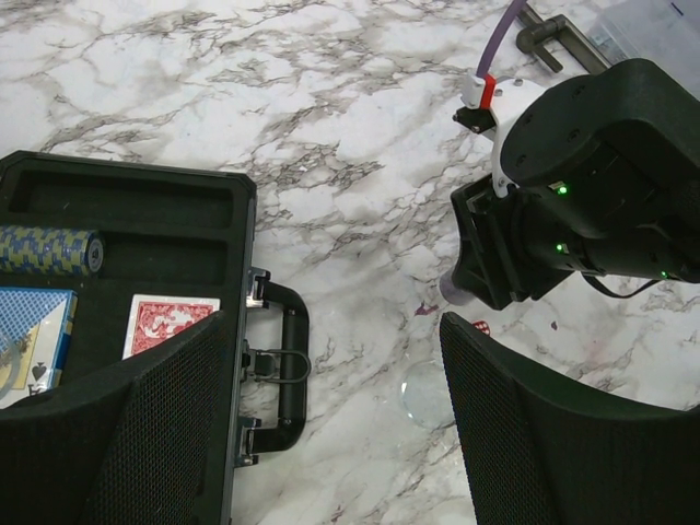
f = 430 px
In camera coordinates, the spot at pixel [123, 312] has a depth of 326mm.
The scene depth at the spot at pixel [60, 452] is 63mm.
From the lens, the spot at pixel [187, 50] is about 488mm away.
